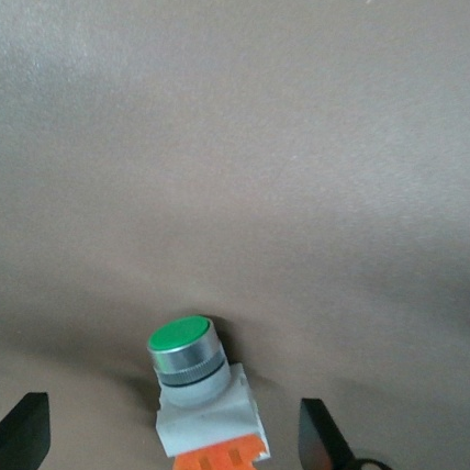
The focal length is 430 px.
the orange block at (219, 466) left or right of hand - right
Hand cam up/down from the gripper's centerline for the orange block at (219, 466) - down
